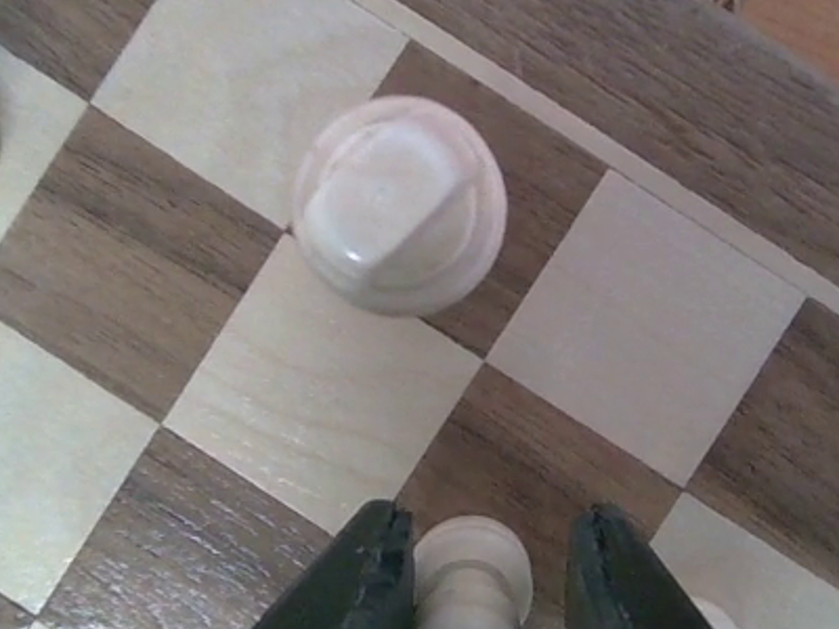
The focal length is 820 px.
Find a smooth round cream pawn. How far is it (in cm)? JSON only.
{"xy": [472, 565], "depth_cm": 9.7}
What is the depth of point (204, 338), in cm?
10.6
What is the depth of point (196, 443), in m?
0.105
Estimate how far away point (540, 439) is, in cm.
10.6
